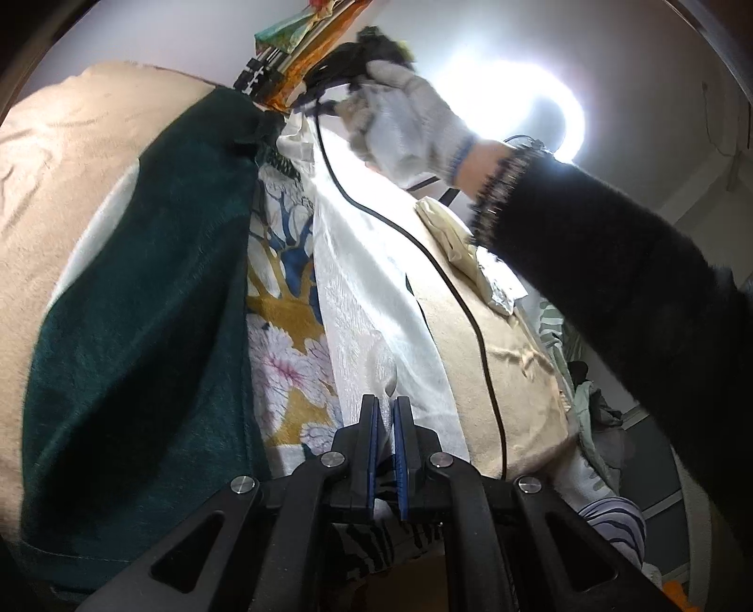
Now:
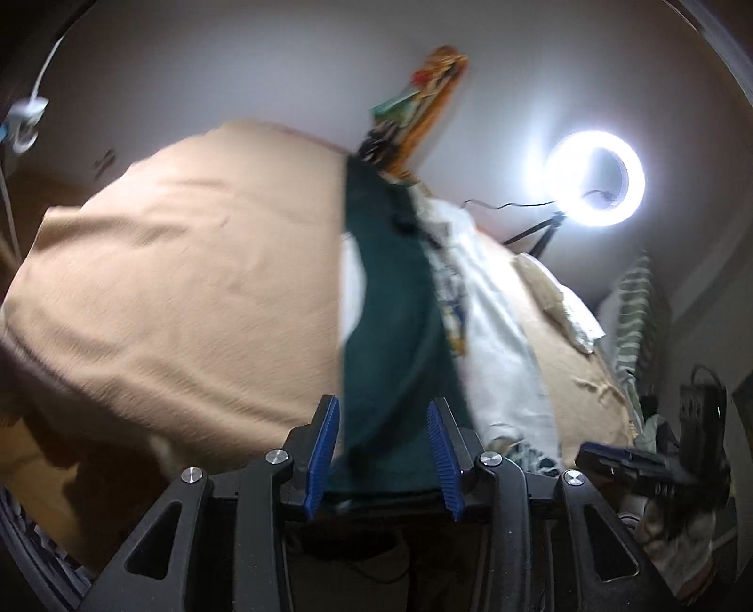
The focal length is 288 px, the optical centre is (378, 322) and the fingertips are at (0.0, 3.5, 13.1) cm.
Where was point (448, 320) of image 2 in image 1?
[267, 270]
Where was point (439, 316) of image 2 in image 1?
[241, 257]
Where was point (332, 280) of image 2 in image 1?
[80, 223]
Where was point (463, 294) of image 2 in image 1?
[312, 233]
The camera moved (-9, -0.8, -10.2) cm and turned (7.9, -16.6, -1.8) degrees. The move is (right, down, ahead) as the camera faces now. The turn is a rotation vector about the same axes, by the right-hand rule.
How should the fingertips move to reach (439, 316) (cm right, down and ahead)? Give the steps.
Match in image 1: (241, 257)
Lens distortion: too large to triangulate
Depth ≈ 26.5 cm
Right of the camera = (x − centre x) × depth / focal length = (439 − 378) × 26.5 / 288 = 5.6 cm
Down from the camera = (y − centre y) × depth / focal length = (316 − 322) × 26.5 / 288 = -0.6 cm
From the fingertips = (right, down, depth) − fingertips = (5.6, -0.6, 26.5) − (0.0, 3.5, 13.1) = (5.6, -4.1, 13.4) cm
Is that point where the fingertips would close? no
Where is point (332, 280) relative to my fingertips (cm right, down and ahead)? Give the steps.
Match in image 1: (80, 223)
Lens distortion: too large to triangulate
Depth ≈ 23.6 cm
Right of the camera = (x − centre x) × depth / focal length = (332 − 378) × 23.6 / 288 = -3.8 cm
Down from the camera = (y − centre y) × depth / focal length = (280 − 322) × 23.6 / 288 = -3.4 cm
From the fingertips = (right, down, depth) − fingertips = (-3.8, -3.4, 23.6) − (0.0, 3.5, 13.1) = (-3.8, -6.9, 10.5) cm
Is that point where the fingertips would close? no
